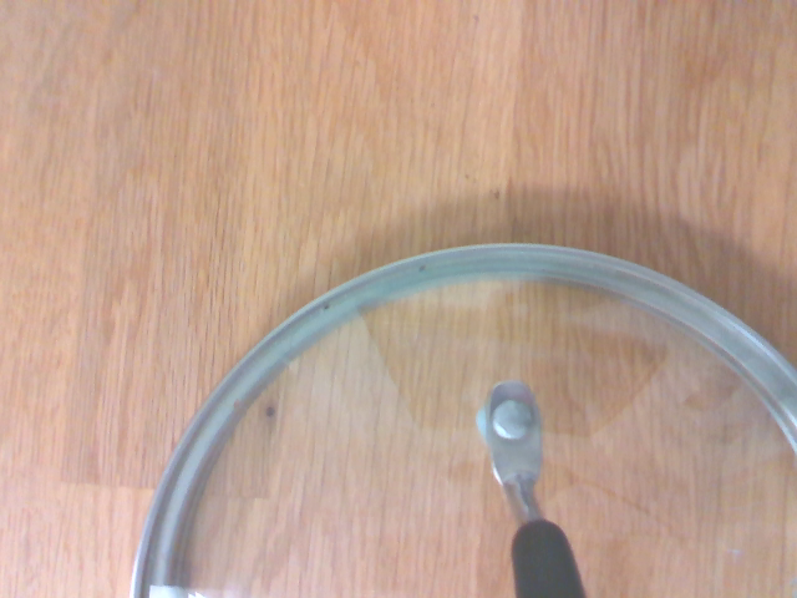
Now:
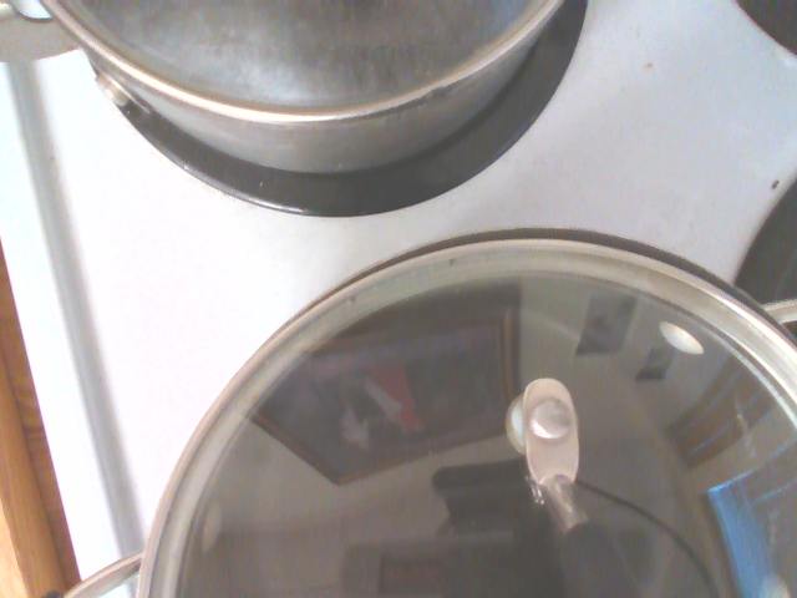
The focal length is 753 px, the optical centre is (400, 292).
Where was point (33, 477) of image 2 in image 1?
out of view
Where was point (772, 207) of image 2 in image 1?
out of view
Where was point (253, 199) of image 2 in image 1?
out of view
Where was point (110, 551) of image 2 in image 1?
out of view
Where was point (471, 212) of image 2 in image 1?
out of view
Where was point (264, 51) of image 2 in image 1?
out of view
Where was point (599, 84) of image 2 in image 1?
out of view
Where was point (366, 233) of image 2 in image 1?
out of view
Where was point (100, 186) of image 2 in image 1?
out of view
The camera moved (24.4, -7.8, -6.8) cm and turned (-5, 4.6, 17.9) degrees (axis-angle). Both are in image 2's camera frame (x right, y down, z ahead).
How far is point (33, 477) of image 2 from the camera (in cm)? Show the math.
Same point in image 1: out of view, so can't triangulate
Estimated depth ≈ 26.5 cm
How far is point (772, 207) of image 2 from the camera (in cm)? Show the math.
Same point in image 1: out of view, so can't triangulate
Estimated depth ≈ 28.5 cm
